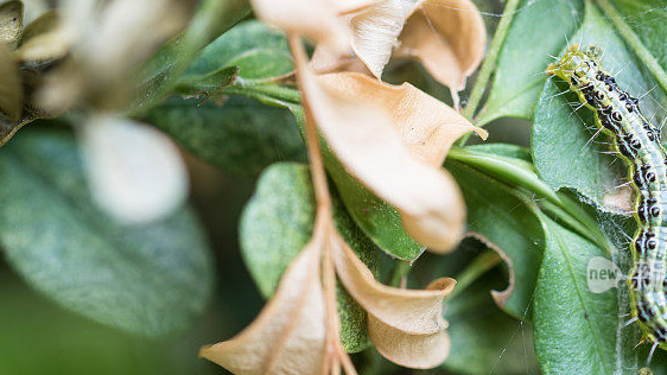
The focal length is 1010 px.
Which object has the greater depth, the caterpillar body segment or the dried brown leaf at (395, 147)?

the caterpillar body segment

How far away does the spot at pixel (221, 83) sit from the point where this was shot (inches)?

~3 inches

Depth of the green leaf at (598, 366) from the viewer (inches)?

~3 inches

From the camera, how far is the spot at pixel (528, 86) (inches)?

~3 inches

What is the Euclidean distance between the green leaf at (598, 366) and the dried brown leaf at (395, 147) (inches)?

~1 inch

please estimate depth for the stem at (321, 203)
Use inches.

~3 inches

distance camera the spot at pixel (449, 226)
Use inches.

~3 inches

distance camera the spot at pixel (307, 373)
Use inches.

~3 inches

